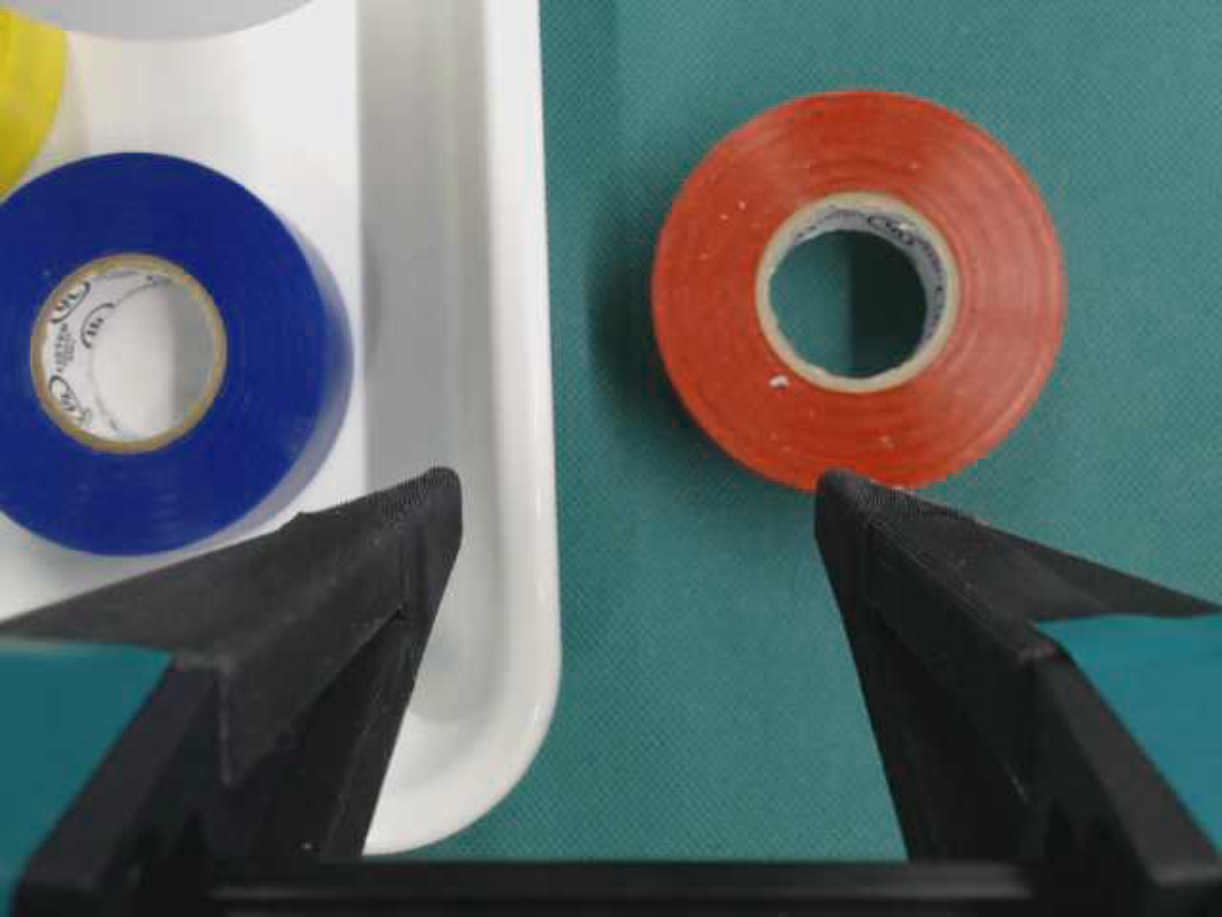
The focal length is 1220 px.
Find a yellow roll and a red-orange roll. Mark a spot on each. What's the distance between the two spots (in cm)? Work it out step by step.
Yellow roll: at (31, 48), depth ≈ 23.6 cm
Red-orange roll: at (892, 167), depth ≈ 22.2 cm
Difference across the image ≈ 16.6 cm
Depth difference = 23.6 - 22.2 = 1.4 cm
Straight-line distance = sqrt(difference across the image^2 + depth difference^2) = sqrt(16.6^2 + 1.4^2) = 16.7 cm
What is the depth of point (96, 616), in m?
0.10
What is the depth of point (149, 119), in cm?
25.0
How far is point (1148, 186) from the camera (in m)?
0.24
